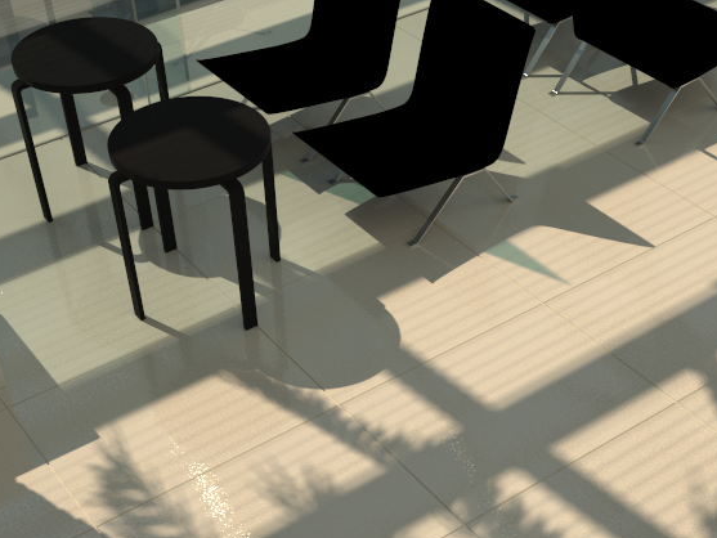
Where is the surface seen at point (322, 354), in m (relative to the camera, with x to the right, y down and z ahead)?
(-0.16, 0.37, 4.93)

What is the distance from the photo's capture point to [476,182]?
601 cm

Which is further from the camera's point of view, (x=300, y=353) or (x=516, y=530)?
(x=300, y=353)

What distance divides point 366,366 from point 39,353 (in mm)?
1448

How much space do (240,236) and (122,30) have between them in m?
1.47

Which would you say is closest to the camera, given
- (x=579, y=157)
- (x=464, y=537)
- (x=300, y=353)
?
(x=464, y=537)

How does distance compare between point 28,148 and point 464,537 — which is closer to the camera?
point 464,537

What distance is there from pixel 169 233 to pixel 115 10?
4.78 feet

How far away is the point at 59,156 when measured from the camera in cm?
628

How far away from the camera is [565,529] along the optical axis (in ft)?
13.5

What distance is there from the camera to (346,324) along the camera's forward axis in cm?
509

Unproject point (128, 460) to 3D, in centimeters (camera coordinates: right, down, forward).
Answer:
(-92, 76, 443)

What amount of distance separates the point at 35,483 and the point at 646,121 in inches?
154

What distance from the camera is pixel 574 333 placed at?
5.02 m

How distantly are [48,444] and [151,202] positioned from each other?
1.75 metres

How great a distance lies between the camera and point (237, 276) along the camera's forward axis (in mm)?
5396

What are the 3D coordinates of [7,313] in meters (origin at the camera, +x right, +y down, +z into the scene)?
(-1.61, 0.20, 5.19)

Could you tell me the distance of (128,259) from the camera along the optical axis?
195 inches

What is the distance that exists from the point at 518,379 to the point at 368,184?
120cm

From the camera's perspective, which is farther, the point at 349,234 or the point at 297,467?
the point at 349,234

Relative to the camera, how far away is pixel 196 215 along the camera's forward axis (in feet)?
19.0

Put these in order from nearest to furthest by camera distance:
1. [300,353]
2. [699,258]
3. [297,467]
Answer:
1. [297,467]
2. [300,353]
3. [699,258]

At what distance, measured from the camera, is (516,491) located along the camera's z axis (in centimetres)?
426
